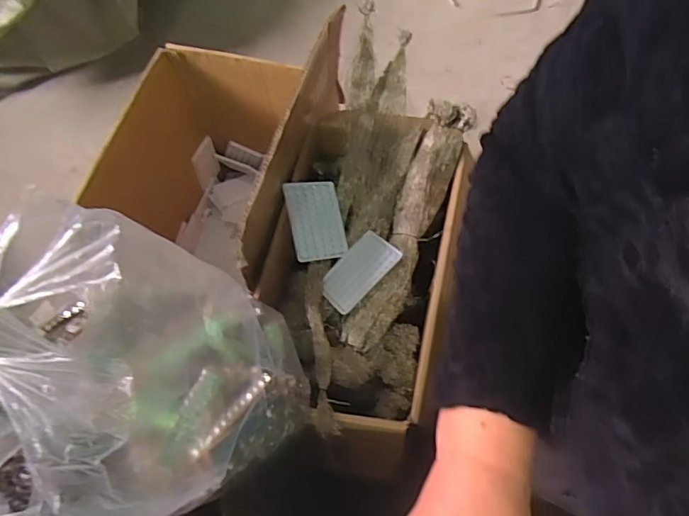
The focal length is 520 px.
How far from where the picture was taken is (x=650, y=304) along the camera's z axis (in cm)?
17.7

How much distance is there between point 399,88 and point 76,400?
2.180 ft

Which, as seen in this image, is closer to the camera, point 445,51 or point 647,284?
point 647,284

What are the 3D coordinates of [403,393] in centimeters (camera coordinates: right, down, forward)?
(8.9, 20.3, 77.9)

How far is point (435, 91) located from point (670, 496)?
1.47 metres

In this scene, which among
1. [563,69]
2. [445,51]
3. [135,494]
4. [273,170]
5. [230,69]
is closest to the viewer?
[563,69]

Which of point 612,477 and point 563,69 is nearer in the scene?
point 612,477

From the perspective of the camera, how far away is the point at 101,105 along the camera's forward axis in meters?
1.69

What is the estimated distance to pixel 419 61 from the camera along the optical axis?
5.116ft

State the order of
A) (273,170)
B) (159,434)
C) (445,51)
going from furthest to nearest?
(445,51) > (273,170) > (159,434)

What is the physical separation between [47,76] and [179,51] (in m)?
0.85

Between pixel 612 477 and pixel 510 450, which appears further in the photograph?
pixel 510 450

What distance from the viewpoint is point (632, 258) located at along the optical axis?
7.15 inches

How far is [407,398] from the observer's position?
77.4cm

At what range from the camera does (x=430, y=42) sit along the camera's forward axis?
163.6cm

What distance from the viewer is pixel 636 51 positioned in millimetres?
190

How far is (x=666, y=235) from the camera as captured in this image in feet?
0.56

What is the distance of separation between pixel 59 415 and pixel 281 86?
82.8cm

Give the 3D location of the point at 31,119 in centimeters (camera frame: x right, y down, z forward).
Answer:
(-98.3, -43.5, 162.6)

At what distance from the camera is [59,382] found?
0.47m

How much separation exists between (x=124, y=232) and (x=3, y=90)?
1.42 meters

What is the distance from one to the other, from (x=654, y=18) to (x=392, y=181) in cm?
69.2

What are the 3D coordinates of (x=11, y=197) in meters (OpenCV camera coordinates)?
(-1.022, -0.186, 1.589)
